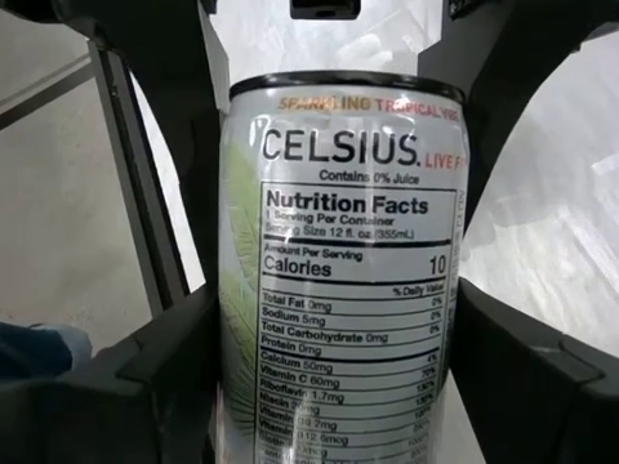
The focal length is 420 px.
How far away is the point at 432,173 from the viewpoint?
8.1cm

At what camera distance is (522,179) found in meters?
0.170

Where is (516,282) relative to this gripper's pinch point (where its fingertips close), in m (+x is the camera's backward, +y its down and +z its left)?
(-0.051, 0.001, -0.071)

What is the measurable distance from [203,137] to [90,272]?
115.2 cm

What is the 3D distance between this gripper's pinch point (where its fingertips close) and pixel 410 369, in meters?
0.034

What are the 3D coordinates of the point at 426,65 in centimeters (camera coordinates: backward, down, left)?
(-13.4, -5.4, -3.7)

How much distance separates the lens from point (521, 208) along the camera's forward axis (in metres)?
0.167

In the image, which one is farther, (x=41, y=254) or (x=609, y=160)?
(x=41, y=254)

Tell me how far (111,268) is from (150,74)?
1.114 meters

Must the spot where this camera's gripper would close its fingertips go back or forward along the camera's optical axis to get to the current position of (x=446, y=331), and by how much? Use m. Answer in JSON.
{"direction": "back", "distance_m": 0.027}

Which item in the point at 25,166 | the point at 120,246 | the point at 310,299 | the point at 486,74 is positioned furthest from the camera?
the point at 25,166

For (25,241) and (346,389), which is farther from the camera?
(25,241)

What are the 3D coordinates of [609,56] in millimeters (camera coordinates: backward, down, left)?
(-172, -72, -123)

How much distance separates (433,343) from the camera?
0.080 metres

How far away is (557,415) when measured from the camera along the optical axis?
0.062 m

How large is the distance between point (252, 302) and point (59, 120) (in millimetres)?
1443

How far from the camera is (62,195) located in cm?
118.4

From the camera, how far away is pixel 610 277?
0.152 m

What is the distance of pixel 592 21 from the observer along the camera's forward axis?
0.306ft

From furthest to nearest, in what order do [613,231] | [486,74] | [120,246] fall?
[120,246]
[613,231]
[486,74]

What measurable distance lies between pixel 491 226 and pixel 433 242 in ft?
0.330

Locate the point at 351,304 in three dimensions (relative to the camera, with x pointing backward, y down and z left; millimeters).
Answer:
(-74, 13, -7)

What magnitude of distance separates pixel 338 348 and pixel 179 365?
0.027m

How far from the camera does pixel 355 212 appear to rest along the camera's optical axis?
7.3 cm

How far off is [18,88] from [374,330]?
1648 millimetres

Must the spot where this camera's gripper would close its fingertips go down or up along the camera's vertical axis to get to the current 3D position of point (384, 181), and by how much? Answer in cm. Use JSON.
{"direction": "up", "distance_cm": 2.7}

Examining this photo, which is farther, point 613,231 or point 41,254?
point 41,254
